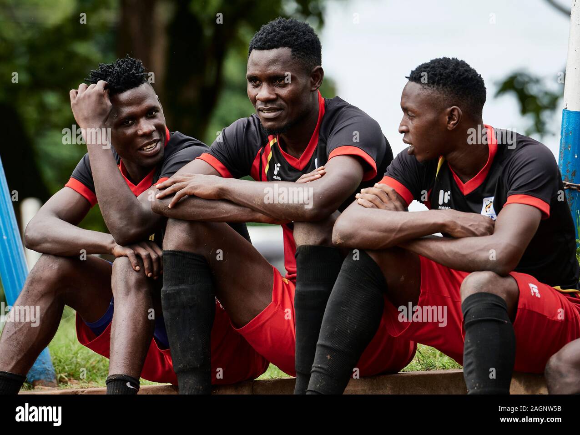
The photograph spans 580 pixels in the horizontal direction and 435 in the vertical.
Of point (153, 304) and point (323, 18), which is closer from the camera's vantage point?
point (153, 304)

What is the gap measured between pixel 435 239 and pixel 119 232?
4.87 feet

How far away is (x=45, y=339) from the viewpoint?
3.53 meters

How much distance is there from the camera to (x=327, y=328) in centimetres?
286

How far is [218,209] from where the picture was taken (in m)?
3.23

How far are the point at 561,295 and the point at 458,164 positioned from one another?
725 millimetres

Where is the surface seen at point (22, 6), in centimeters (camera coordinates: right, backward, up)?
(-481, -1299, 378)

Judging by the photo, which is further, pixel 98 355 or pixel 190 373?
pixel 98 355

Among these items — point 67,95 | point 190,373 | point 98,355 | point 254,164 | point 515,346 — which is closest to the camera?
point 515,346

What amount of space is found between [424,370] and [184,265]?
1.47 metres

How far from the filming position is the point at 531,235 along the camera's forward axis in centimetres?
283

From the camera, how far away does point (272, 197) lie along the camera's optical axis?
3172mm

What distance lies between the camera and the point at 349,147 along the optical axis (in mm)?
3331

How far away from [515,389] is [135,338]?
5.56ft

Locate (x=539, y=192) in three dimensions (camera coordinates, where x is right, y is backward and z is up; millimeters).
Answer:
(1013, -2946, 103)

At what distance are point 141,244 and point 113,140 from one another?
0.70m

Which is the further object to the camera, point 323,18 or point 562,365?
point 323,18

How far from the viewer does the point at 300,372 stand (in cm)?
304

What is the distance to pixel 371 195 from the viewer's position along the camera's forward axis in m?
3.18

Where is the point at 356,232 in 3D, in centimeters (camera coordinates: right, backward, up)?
(27, -291, -6)

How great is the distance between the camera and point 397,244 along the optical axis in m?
2.91

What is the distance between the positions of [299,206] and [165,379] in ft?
4.36

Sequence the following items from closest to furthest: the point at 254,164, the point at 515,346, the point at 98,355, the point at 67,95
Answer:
the point at 515,346, the point at 254,164, the point at 98,355, the point at 67,95
